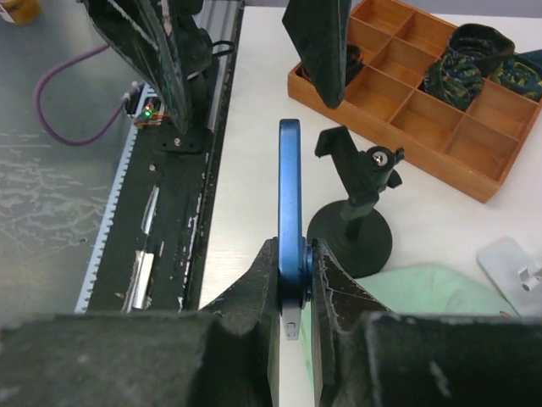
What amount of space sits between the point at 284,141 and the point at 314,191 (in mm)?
395

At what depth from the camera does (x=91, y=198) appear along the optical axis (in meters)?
0.53

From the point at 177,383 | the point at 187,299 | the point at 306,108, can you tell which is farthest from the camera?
the point at 306,108

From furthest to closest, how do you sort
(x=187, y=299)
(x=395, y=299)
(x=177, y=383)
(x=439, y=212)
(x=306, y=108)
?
1. (x=306, y=108)
2. (x=439, y=212)
3. (x=187, y=299)
4. (x=395, y=299)
5. (x=177, y=383)

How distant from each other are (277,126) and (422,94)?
226mm

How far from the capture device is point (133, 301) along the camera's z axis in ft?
1.52

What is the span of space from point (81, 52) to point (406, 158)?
588mm

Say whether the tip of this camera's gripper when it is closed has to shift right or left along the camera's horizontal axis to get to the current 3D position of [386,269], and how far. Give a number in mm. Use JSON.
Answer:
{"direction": "right", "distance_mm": 139}

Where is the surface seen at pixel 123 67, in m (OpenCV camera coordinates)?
(-0.252, -0.234, 0.649)

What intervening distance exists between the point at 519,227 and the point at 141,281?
0.51 m

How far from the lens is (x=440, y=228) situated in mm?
483

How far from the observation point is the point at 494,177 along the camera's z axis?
0.51 m

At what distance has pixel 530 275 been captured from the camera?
395 mm

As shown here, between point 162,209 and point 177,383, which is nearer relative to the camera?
point 177,383

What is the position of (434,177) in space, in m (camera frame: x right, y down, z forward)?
(0.242, -0.038, 0.520)

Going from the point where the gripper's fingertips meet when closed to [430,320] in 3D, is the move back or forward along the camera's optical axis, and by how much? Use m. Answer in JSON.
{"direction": "back", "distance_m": 0.116}

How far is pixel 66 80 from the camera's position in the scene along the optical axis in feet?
2.10

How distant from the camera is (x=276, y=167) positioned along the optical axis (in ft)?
1.78

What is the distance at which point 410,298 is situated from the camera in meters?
0.43

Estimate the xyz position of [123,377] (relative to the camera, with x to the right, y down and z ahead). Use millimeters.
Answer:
(-13, 15, 32)

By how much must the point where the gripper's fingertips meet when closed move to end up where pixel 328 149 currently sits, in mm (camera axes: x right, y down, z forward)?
(39, -64, 169)

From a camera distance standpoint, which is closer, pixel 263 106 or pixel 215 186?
pixel 215 186

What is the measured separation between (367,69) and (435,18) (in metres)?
0.17

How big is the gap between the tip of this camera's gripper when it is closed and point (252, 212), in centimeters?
36.5

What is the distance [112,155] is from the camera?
0.56 m

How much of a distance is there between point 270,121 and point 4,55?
0.49 m
